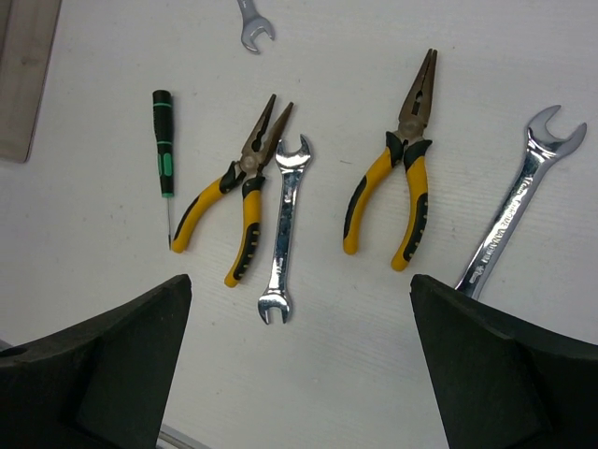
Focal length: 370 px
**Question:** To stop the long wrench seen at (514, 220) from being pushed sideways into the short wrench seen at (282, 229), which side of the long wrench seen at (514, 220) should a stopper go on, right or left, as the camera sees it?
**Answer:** Left.

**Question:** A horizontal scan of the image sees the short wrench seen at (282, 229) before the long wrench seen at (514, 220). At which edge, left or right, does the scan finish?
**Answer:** Right.

